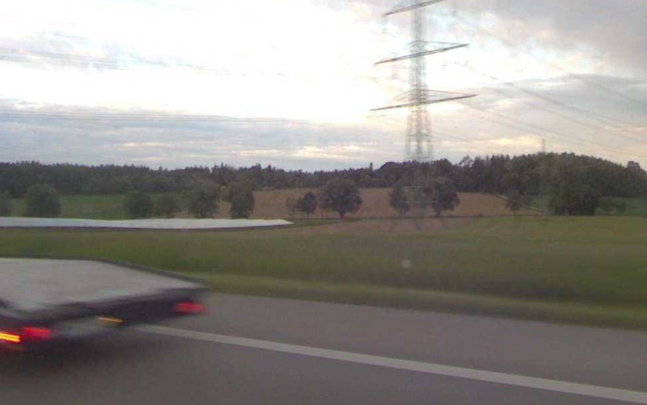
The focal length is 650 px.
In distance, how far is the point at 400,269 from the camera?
12380 millimetres

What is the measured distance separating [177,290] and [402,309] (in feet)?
13.7

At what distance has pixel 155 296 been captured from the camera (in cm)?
613

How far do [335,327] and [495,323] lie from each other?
208 centimetres

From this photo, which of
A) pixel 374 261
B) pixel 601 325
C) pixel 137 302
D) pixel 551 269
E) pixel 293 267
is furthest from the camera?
pixel 293 267

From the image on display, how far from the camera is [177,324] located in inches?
230

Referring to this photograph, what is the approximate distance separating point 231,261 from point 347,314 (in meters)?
6.40

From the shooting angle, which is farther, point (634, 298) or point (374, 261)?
point (374, 261)

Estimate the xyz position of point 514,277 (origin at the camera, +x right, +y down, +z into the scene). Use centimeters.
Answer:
(329, 125, 1097)

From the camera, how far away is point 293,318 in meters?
9.00

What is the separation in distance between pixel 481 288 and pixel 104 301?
23.7ft

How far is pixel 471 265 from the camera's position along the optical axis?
11.9 m

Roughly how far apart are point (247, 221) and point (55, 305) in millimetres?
18445

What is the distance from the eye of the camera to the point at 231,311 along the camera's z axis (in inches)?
251

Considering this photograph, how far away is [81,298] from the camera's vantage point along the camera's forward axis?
5.86 meters

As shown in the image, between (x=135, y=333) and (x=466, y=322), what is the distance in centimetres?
451

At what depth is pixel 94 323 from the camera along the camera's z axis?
16.9 feet

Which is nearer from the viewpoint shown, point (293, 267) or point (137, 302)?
point (137, 302)

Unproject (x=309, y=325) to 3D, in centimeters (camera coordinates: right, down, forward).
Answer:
(-16, 151, 841)

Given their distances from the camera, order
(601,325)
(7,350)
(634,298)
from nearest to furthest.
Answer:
(7,350) < (601,325) < (634,298)

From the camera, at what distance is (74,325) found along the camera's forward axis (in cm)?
538

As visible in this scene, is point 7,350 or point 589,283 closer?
point 7,350

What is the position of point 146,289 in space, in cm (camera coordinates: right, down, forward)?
(-166, 80, 640)
